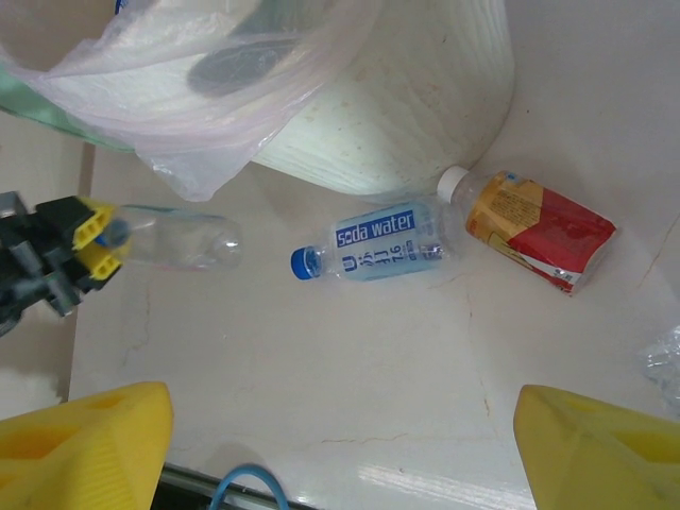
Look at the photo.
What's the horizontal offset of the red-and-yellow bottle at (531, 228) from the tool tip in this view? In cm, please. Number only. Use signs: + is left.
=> -13.1
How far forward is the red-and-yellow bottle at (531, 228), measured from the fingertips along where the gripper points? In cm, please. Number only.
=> 19.8
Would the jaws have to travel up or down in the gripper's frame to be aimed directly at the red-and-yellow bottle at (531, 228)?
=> down
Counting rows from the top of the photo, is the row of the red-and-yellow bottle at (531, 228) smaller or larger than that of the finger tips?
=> smaller
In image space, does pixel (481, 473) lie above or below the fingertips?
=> below
